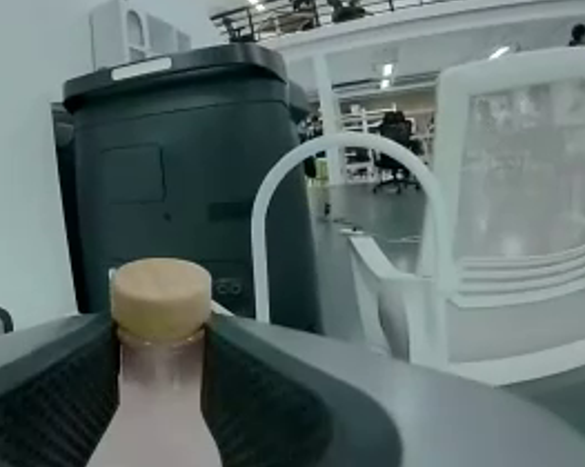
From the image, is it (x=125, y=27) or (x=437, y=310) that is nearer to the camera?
(x=437, y=310)

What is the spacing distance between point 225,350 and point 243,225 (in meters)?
0.59

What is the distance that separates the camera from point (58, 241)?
62.3cm

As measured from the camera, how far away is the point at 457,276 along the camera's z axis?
0.58 meters

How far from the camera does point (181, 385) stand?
0.341ft

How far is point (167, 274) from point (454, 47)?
6.30 meters

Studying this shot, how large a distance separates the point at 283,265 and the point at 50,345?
25.70 inches

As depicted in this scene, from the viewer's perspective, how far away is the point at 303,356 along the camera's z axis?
3.40 inches

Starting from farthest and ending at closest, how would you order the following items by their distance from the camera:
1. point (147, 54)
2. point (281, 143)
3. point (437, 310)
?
point (147, 54)
point (281, 143)
point (437, 310)

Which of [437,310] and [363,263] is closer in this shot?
[437,310]

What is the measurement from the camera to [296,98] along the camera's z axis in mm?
730

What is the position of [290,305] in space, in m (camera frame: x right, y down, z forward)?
(-0.002, 0.154, 0.748)

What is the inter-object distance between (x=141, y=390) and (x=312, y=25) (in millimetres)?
6357

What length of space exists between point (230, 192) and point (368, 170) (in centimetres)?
515.9

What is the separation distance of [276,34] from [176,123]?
5.75 metres

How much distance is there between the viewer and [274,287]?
0.72m

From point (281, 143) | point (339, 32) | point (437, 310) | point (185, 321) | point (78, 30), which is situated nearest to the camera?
point (185, 321)

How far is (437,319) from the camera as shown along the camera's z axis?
577 millimetres

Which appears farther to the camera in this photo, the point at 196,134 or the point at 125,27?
the point at 125,27

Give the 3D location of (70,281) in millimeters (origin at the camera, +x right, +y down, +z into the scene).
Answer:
(-491, 132, 660)

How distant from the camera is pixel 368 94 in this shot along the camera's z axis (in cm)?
570.3

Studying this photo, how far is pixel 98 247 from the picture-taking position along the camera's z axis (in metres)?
0.70

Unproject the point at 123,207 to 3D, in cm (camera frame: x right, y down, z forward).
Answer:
(-36.1, -4.6, 66.7)
